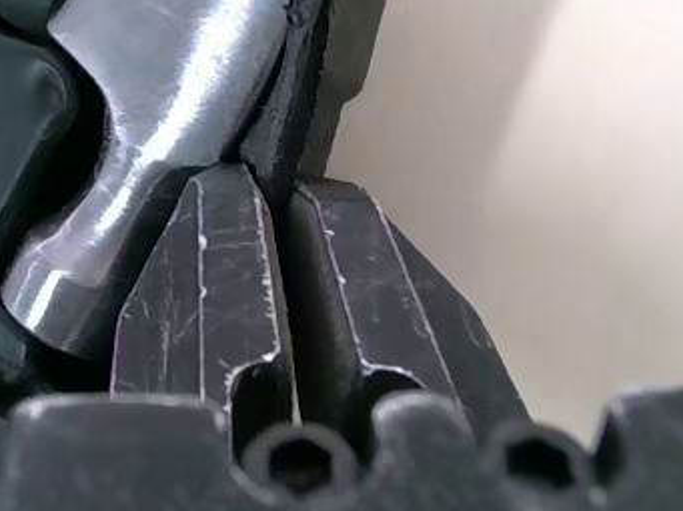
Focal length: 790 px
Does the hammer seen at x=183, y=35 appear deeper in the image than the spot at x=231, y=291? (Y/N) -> Y
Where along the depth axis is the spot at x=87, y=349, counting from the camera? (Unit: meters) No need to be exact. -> The estimated depth of the spot at x=87, y=349 from the camera is 0.11 m.
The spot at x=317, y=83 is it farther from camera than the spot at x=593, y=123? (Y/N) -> N
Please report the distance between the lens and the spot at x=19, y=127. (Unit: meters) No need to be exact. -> Seen from the camera, the spot at x=19, y=127 lies at a depth of 0.12 m.
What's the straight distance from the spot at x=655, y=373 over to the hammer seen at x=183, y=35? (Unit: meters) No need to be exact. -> The actual distance between the spot at x=655, y=373 and the hammer seen at x=183, y=35 is close to 0.09 m.
